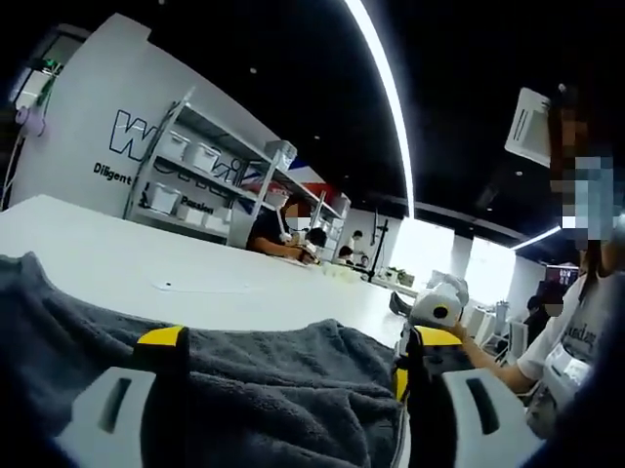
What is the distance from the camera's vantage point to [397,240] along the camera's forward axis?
607.3cm

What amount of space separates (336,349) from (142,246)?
55.8 cm

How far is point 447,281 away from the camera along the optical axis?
0.839 ft

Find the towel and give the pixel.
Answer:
[264, 390]

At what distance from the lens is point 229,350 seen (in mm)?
208

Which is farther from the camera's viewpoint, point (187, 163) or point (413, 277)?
point (413, 277)

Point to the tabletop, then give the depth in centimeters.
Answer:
(146, 263), 35.8 centimeters

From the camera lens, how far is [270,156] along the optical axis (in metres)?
2.948

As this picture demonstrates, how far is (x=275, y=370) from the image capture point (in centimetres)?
19.9

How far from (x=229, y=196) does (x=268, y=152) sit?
0.903 meters

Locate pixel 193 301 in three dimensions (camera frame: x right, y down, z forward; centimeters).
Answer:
(-19.6, 11.6, 31.0)

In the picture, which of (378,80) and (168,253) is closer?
(168,253)

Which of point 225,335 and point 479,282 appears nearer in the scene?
point 225,335

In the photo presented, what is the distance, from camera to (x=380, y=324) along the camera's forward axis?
0.562 meters

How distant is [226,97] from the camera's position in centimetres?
236.5

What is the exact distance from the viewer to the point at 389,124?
2.457 meters

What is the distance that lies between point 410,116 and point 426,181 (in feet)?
6.938

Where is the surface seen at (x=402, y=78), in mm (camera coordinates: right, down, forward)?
(1064, -1725, 1577)

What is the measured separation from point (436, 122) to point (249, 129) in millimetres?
2803
